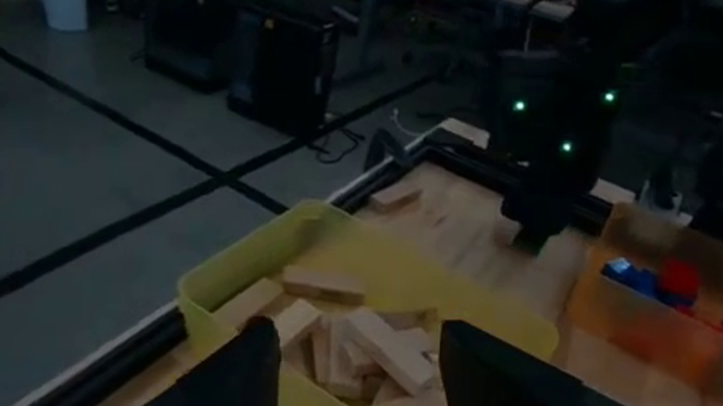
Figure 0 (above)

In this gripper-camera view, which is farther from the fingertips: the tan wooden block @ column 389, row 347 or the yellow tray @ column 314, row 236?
yellow tray
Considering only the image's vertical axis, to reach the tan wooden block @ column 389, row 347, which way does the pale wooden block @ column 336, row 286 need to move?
down
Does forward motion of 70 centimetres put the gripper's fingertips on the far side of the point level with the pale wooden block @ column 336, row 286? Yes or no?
yes
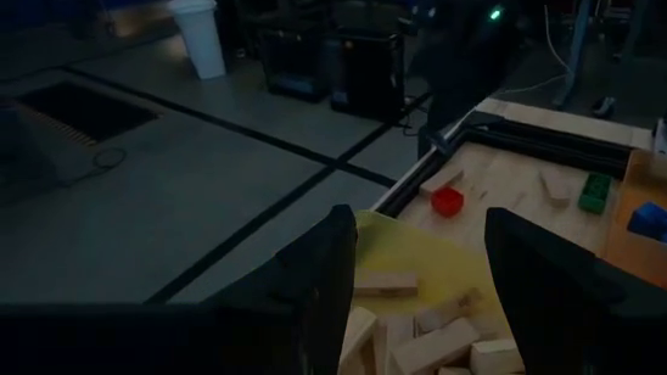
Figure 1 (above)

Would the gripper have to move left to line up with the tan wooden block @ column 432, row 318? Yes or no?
no
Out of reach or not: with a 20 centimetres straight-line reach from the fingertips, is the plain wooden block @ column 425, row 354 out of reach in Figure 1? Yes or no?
yes
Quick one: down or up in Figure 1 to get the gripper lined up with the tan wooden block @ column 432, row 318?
down
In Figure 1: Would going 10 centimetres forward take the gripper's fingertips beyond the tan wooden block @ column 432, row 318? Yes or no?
no
